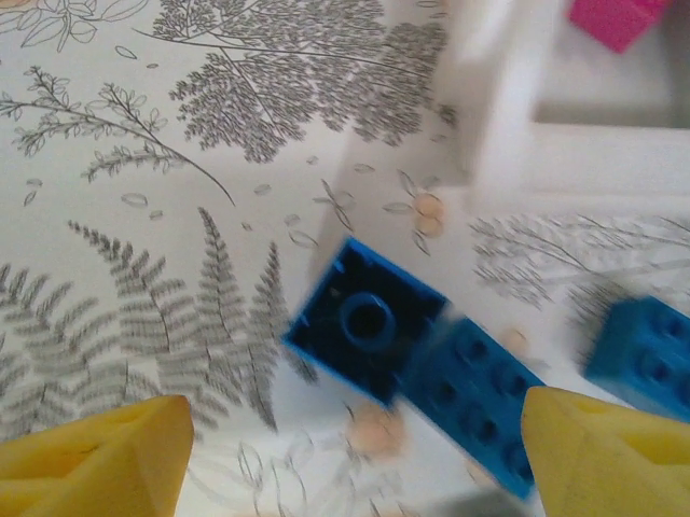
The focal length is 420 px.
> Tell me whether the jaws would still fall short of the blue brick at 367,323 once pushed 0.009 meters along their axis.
Yes
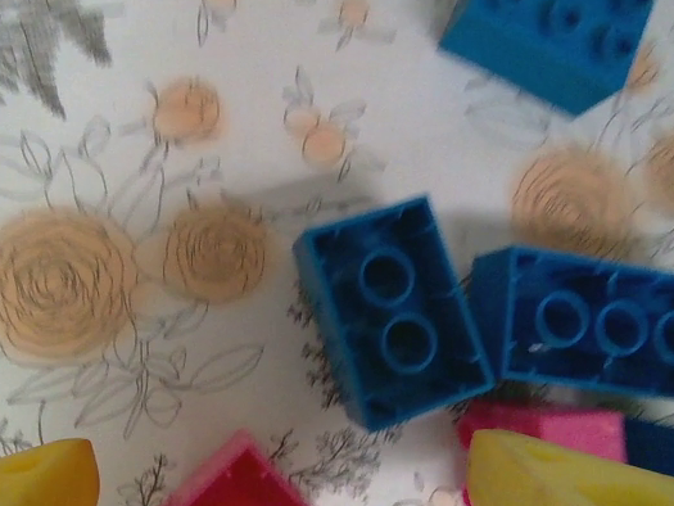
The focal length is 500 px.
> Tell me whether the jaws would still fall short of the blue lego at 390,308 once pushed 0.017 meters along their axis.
Yes
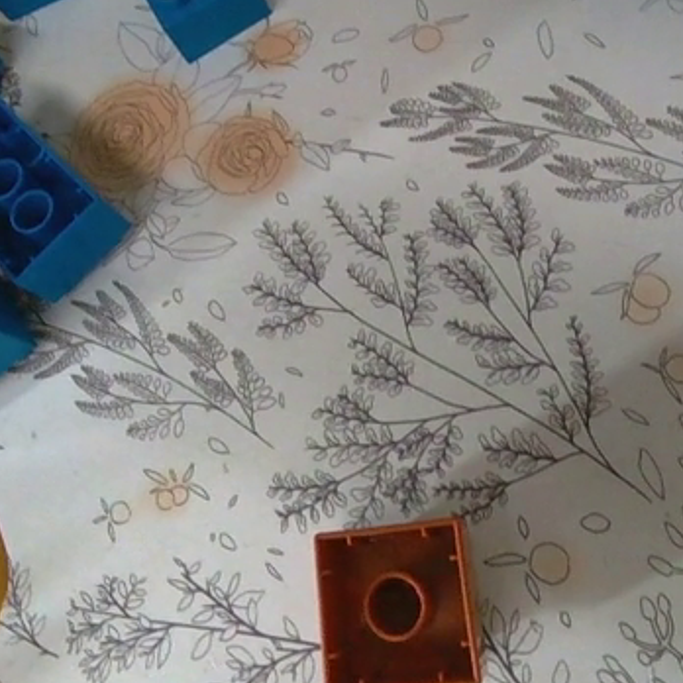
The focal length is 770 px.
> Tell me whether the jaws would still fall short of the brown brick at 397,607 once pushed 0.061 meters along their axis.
No
